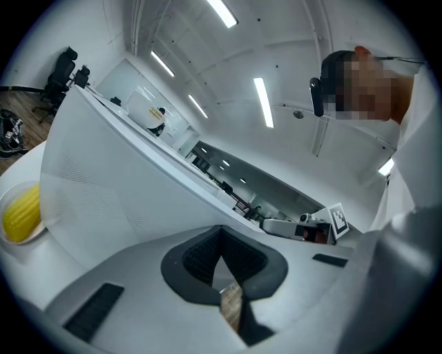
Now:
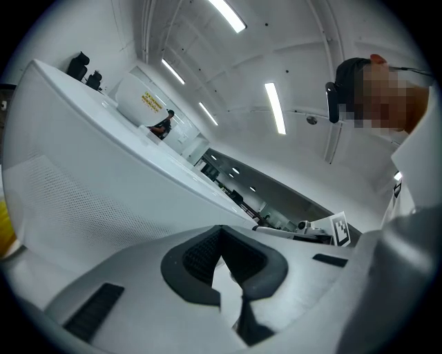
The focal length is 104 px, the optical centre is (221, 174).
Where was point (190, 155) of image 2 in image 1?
[180, 148]
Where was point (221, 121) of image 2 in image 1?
[211, 113]
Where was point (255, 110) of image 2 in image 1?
[244, 103]
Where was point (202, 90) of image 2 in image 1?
[192, 83]
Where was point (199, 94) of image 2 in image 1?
[188, 86]
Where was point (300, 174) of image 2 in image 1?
[288, 166]
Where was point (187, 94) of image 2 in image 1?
[176, 86]
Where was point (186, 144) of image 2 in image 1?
[176, 138]
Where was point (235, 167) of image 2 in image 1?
[225, 160]
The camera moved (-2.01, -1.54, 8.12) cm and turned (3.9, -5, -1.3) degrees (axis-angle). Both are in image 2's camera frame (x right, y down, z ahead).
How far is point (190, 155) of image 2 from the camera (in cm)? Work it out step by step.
In image 1: (180, 148)
Lens distortion: small
Corrected for the turn = (180, 148) rotated by (-3.9, 5, 1.3) degrees = (191, 155)
Disparity in x = 191 - 190 = 1 px, too small to triangulate
Depth ≈ 534.6 cm
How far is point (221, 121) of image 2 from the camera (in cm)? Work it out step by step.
In image 1: (211, 113)
Lens distortion: too large to triangulate
Depth ≈ 505.6 cm
